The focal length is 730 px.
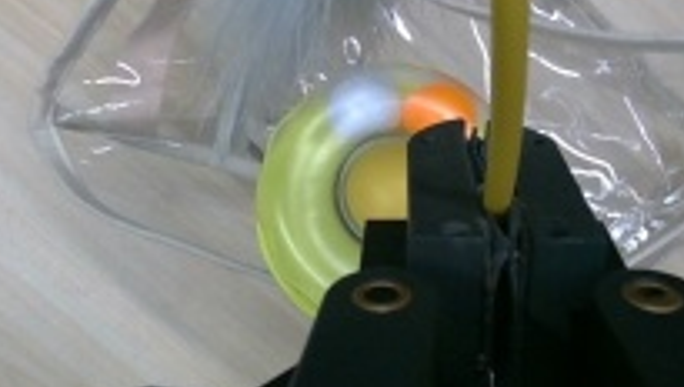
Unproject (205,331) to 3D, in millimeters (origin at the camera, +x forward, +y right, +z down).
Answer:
(436, -77, 79)

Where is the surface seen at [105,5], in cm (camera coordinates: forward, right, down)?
(32.0, -10.2, -8.2)

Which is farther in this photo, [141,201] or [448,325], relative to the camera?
[141,201]

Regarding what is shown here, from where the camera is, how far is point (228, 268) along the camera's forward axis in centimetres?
43.5

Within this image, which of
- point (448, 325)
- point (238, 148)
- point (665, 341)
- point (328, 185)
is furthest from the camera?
point (238, 148)

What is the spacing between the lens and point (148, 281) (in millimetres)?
435

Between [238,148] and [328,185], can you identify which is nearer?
[328,185]

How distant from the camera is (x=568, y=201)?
88mm

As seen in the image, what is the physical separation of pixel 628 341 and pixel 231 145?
0.360 m

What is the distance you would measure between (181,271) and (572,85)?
259 mm

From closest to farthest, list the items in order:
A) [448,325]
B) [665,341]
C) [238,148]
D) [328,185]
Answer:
[665,341]
[448,325]
[328,185]
[238,148]

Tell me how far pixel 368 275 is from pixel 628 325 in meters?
0.027

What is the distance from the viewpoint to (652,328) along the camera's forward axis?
6.6 centimetres

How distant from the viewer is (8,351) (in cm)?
43.6

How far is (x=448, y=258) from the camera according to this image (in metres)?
0.083

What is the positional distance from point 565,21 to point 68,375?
1.176 feet

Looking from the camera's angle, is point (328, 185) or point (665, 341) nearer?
point (665, 341)

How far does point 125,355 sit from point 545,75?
11.71 inches

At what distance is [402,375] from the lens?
0.064 meters

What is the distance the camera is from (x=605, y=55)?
0.432 meters

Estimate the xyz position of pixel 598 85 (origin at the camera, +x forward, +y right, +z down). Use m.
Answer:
(0.433, 0.159, -0.067)

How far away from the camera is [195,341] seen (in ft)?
1.430
